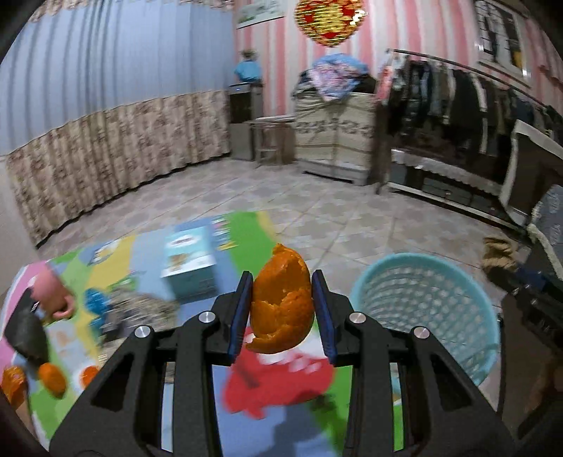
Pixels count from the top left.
[request] Tell me the distance between the camera and the spot at pixel (203, 188). In meters, please. Answer in JSON.
[reply] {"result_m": 1.93}
[request] Is the spot at pixel (437, 153) at less than 3 m from the camera? Answer in JSON.
[reply] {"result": true}
[request] Which is farther out, the spot at pixel (157, 249) or the spot at pixel (175, 182)? Answer in JSON.
[reply] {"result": "spot at pixel (175, 182)"}
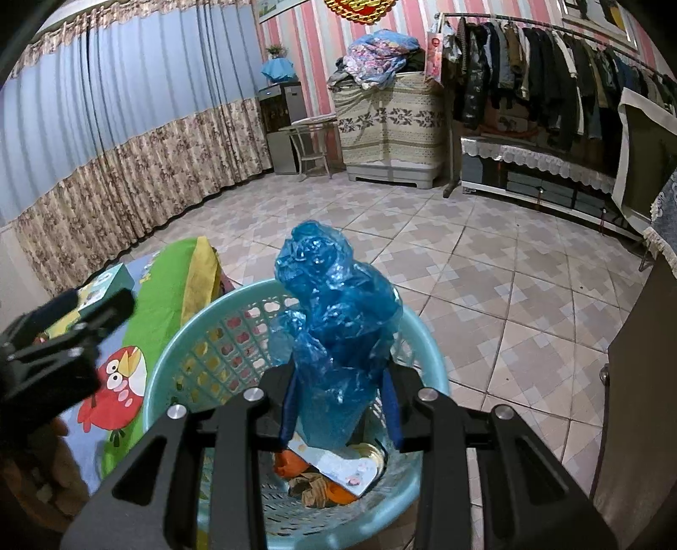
[request] Tell me the distance between the camera and the spot at pixel (124, 262). In meters, please. Answer in JSON.
[reply] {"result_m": 1.68}
[request] Is the spot at pixel (494, 307) at less than 2 m from the camera? Answer in JSON.
[reply] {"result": true}
[request] Which is farther out, the spot at pixel (331, 224) or the spot at pixel (517, 349)? Answer in JSON.
[reply] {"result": "spot at pixel (331, 224)"}
